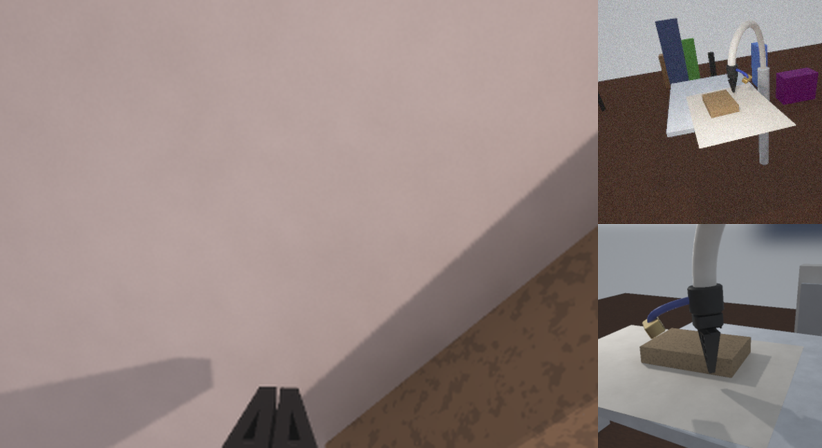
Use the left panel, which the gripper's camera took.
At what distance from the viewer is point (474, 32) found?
106mm

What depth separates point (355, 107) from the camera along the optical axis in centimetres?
11.6

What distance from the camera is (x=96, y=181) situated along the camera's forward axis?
131 millimetres

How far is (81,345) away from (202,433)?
0.176ft

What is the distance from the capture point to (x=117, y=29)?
113 millimetres

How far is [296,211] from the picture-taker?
0.426 ft

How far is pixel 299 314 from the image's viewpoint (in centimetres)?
14.6

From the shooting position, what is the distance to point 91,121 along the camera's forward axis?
12.4 cm

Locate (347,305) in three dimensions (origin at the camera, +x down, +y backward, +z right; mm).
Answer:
(25, -142, 15)

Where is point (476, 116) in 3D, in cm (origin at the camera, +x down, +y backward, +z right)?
(-2.6, -11.4, 4.3)

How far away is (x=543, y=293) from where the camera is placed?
0.124m

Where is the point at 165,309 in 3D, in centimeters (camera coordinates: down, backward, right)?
(2.7, -14.9, -4.1)

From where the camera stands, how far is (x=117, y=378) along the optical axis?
0.540ft
